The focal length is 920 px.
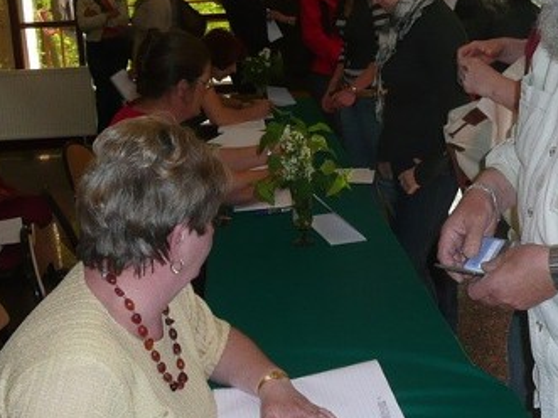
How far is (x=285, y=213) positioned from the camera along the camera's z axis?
3.21m

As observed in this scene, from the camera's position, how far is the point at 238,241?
2.94m

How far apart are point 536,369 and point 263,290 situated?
98 cm

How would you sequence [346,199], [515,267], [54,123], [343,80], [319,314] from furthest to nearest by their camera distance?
[54,123], [343,80], [346,199], [319,314], [515,267]

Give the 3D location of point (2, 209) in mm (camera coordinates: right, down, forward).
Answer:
(-1403, 0, 4847)

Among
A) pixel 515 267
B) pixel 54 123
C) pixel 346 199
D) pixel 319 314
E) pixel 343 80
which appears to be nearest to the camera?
pixel 515 267

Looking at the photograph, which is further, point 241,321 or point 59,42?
point 59,42

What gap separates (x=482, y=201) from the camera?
1928mm

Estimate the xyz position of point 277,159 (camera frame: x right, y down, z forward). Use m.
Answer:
(0.00, -0.16, 2.87)

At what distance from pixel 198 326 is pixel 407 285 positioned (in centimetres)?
72

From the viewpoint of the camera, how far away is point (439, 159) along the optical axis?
364 centimetres

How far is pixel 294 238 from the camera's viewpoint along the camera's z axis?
9.54 feet

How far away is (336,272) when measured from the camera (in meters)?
2.57

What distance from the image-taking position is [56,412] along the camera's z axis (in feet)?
4.48

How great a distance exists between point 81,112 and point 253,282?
665cm

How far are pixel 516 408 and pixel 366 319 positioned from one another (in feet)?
1.87

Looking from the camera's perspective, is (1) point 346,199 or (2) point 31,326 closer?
(2) point 31,326

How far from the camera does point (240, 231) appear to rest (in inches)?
120

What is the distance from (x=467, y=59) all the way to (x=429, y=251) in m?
1.07

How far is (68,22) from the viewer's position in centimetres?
908

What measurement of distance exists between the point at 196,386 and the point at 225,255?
1.13 meters

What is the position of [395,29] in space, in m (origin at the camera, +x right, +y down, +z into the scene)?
(0.48, -0.74, 3.73)
